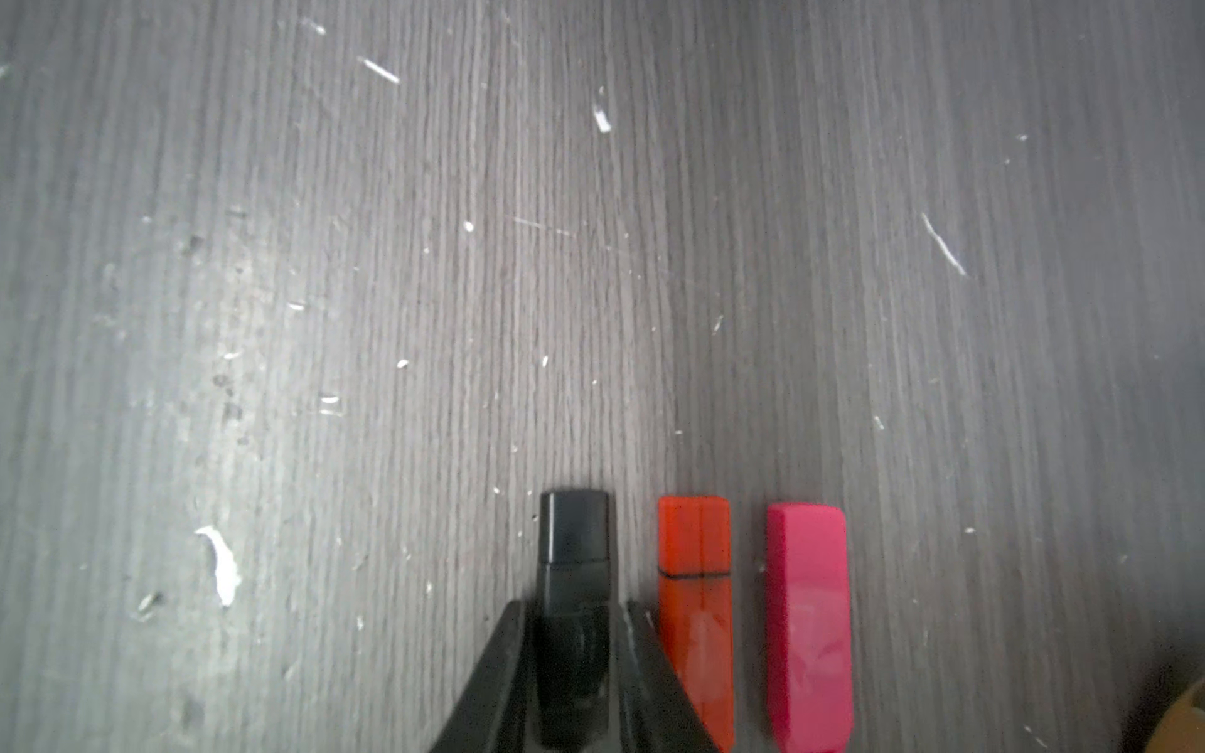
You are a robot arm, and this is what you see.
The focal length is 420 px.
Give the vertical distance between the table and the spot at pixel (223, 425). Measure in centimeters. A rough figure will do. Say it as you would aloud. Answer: zero centimetres
